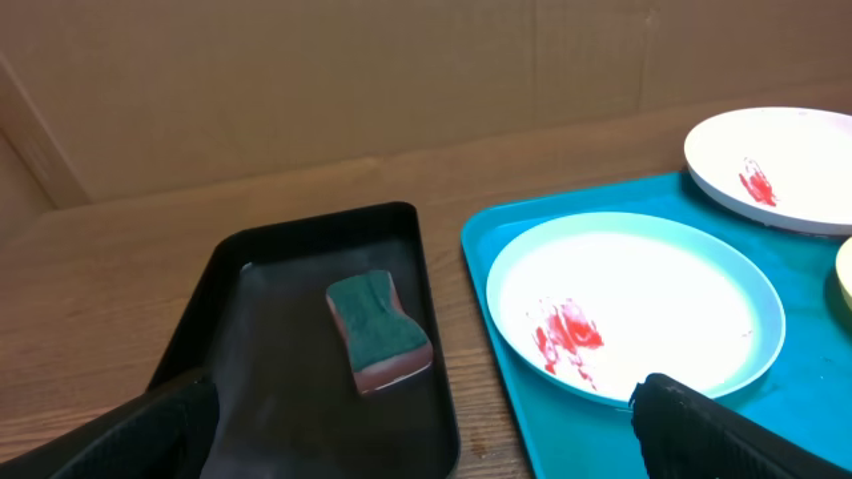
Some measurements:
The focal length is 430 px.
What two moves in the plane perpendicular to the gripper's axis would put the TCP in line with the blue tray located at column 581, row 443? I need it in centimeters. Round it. right by 9 cm, down by 13 cm
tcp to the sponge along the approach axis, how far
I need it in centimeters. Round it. around 15 cm
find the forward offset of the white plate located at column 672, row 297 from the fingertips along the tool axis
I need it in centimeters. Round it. around 19 cm
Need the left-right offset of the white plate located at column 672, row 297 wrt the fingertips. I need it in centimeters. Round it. right by 18 cm
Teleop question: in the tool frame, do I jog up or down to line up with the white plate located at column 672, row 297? down
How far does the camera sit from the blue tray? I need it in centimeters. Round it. around 24 cm
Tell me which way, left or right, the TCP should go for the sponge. left
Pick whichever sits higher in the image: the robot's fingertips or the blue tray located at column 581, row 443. the robot's fingertips
